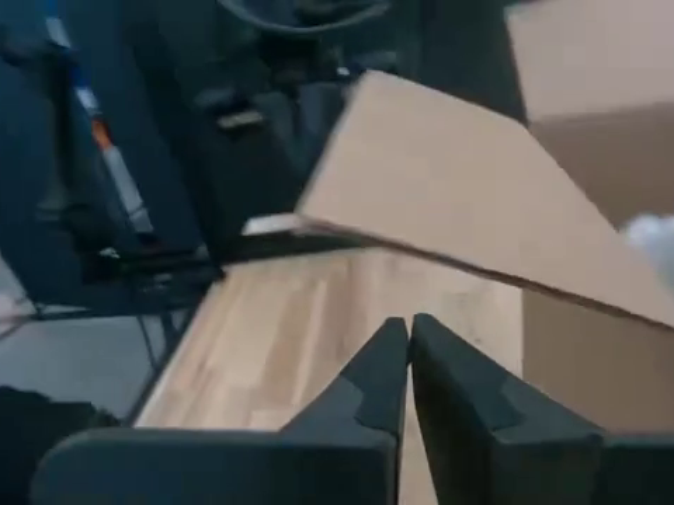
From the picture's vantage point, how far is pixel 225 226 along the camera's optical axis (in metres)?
0.836

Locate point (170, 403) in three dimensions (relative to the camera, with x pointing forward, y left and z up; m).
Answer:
(0.562, 0.201, -0.183)

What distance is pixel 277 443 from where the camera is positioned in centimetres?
3.4

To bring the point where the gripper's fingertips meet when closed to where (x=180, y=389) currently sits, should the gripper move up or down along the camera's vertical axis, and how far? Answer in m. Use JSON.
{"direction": "down", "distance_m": 0.153}

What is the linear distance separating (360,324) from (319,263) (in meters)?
0.203

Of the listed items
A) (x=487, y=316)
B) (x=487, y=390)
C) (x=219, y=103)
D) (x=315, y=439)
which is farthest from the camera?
(x=487, y=316)

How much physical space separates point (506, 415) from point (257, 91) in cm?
41.3

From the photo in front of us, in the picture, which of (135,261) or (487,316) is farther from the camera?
(135,261)

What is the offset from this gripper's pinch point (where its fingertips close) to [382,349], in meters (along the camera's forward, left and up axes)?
(-0.024, 0.008, 0.001)

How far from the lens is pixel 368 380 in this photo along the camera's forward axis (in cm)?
7.1

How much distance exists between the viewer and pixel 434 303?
636 millimetres

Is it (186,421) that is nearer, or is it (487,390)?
(487,390)

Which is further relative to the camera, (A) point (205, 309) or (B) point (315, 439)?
(A) point (205, 309)

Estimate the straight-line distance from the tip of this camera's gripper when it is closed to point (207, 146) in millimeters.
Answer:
723

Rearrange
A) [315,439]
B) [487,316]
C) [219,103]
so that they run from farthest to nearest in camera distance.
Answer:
[487,316]
[219,103]
[315,439]

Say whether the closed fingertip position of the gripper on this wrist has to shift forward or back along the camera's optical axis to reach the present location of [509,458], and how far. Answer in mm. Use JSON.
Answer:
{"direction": "back", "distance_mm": 56}

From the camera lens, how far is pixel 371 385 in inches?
2.73

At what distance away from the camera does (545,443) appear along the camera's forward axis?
0.145 ft

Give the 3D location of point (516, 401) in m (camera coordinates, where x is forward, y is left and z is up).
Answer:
(0.063, -0.026, -0.021)

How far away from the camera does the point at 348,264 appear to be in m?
0.778

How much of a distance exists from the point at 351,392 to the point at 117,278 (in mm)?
939

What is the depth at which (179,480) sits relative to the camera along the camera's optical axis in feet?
0.117

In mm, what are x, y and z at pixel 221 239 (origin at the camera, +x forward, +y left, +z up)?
(838, 208, 24)

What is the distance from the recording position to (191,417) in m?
0.536

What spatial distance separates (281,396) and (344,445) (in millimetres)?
531

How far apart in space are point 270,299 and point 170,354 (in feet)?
0.542

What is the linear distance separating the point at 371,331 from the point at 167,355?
290mm
